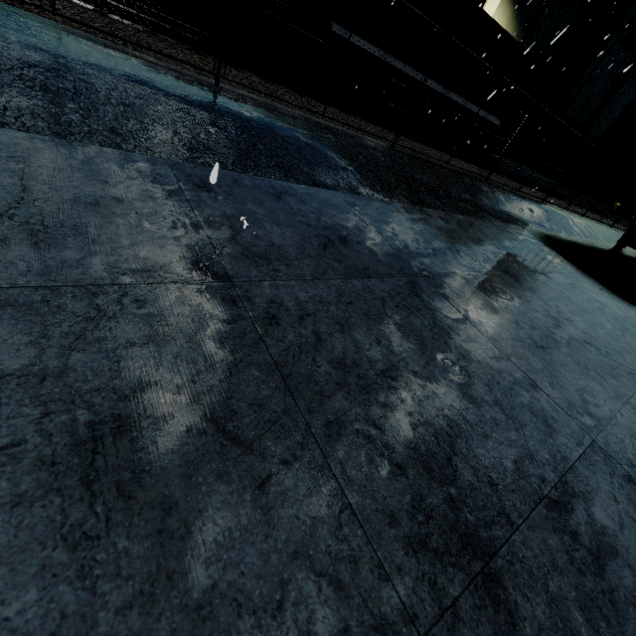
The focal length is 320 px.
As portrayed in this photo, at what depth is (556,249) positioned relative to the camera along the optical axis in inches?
193

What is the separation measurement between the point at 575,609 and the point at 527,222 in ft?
34.6

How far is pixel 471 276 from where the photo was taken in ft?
8.41

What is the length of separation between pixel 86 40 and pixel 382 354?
5844 millimetres

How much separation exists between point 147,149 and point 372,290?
8.96 feet

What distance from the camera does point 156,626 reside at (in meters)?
0.57

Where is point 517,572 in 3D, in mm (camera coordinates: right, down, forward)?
(560, 717, 894)

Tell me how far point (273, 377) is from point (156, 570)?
57cm

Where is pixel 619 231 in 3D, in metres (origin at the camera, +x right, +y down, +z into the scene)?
(16.42, -4.73, 17.31)

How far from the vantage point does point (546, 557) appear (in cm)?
96

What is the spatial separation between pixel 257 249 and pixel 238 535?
1261mm

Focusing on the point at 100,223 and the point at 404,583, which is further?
the point at 100,223

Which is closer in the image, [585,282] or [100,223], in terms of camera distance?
[100,223]

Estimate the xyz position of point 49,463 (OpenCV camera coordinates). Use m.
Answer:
(-0.58, 0.31, 0.69)

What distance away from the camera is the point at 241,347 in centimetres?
112

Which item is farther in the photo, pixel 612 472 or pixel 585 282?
pixel 585 282

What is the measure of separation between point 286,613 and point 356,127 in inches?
306

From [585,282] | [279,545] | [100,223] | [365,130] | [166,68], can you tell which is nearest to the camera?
[279,545]

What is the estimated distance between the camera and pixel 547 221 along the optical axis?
10.1 meters

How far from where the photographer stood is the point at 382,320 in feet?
5.23

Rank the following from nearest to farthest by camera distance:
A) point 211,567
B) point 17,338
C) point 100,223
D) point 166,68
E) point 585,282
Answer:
point 211,567, point 17,338, point 100,223, point 585,282, point 166,68

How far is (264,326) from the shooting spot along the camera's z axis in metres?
1.25

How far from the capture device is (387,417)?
113 cm
